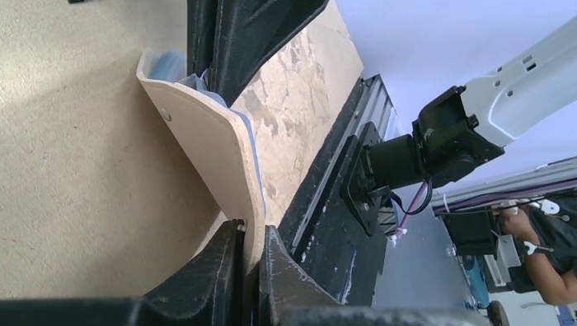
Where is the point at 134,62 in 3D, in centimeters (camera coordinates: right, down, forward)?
(-9.0, -5.9, 20.3)

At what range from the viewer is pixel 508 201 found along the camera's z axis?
737mm

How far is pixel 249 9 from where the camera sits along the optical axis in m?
0.158

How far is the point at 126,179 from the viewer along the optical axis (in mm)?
176

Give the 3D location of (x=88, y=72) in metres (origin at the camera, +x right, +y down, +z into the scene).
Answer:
(-0.102, -0.046, 0.176)

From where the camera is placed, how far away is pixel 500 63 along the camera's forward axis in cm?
63.0

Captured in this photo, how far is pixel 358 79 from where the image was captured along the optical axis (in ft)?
1.981

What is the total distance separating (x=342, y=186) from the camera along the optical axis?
397mm

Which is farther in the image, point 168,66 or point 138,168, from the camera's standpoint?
point 168,66

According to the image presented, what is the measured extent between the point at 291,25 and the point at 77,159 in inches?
4.78

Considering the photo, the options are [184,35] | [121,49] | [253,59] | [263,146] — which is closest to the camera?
[253,59]

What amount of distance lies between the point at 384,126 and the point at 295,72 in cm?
28.9

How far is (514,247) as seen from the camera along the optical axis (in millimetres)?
1293

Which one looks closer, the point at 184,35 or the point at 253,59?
the point at 253,59

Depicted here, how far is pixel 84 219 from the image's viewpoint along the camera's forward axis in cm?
15.2

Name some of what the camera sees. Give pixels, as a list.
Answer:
- snap stud (166,116)

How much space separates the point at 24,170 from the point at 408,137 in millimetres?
393

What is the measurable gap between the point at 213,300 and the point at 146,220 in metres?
0.124
